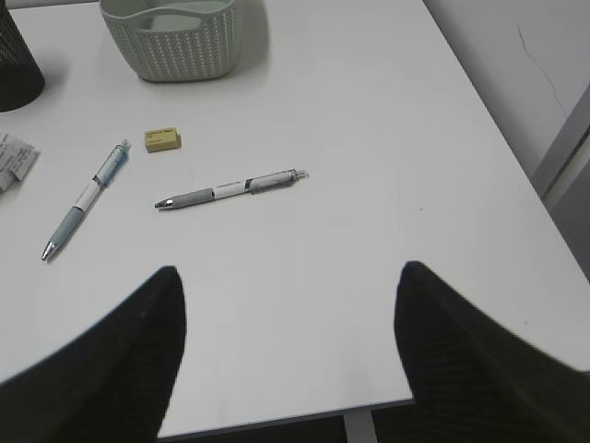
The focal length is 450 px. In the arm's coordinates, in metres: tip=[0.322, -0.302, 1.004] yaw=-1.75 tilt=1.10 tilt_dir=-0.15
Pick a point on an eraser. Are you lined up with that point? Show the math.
Eraser: pixel (164, 138)
Going straight down, the gripper lands: below the image
Gap right in the image ≈ -0.136 m
Gap up in the image ≈ 0.288 m
Image right, in the arm's axes = (cos(yaw), sin(yaw)) = (cos(-1.75), sin(-1.75)) = (-0.178, -0.984)
Image up, in the arm's axes = (-sin(yaw), cos(yaw)) = (0.984, -0.178)
Move = gap right × image right + gap up × image up = -0.136 × (-0.178, -0.984) + 0.288 × (0.984, -0.178) = (0.308, 0.083) m
New position = tip + move = (0.322, -0.302) + (0.308, 0.083) = (0.630, -0.219) m
Length of the move = √(0.308² + 0.083²) = 0.319 m
Lined up (within 0.02 m)? 0.319 ≥ 0.02, so no
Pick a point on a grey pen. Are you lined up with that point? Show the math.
Grey pen: pixel (281, 179)
Going straight down, the gripper lands: below the image
Gap right in the image ≈ -0.016 m
Gap up in the image ≈ 0.232 m
Image right, in the arm's axes = (cos(yaw), sin(yaw)) = (cos(-1.75), sin(-1.75)) = (-0.178, -0.984)
Image up, in the arm's axes = (-sin(yaw), cos(yaw)) = (0.984, -0.178)
Move = gap right × image right + gap up × image up = -0.016 × (-0.178, -0.984) + 0.232 × (0.984, -0.178) = (0.231, -0.026) m
New position = tip + move = (0.322, -0.302) + (0.231, -0.026) = (0.553, -0.328) m
Length of the move = √(0.231² + (-0.026)²) = 0.232 m
Lined up (within 0.02 m)? 0.232 ≥ 0.02, so no
